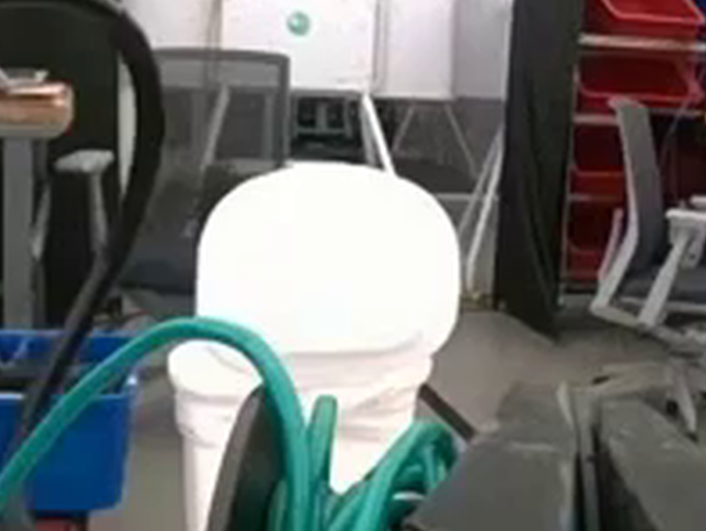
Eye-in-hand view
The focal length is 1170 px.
Compared with the point at (x=689, y=166), is the point at (x=478, y=177) closer to the camera? Yes or no? Answer: no
At what distance from the camera does the point at (x=91, y=446) appear? Answer: ~1.99 m
How far away from the viewer does the point at (x=507, y=163) sit? Answer: ~4.94 m
